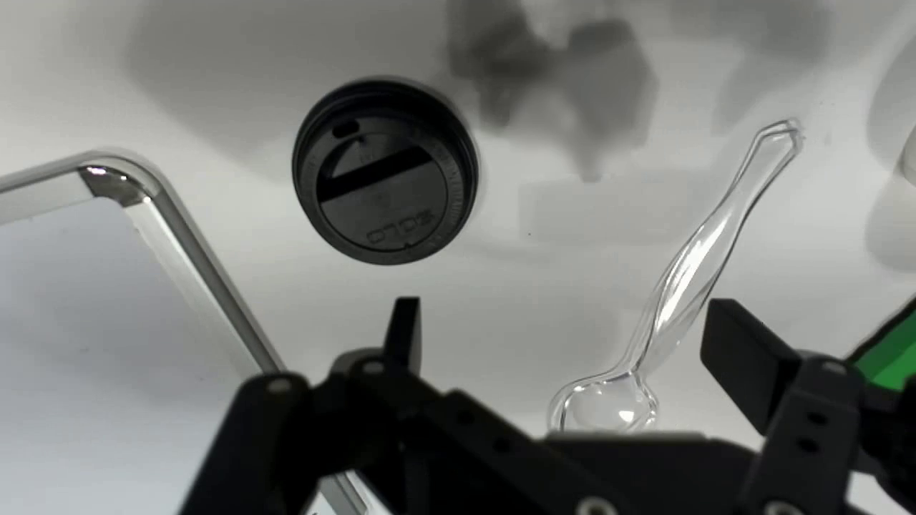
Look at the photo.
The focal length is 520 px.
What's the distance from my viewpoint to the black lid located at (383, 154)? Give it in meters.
Approximately 0.205 meters.
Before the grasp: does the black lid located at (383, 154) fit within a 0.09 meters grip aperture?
yes
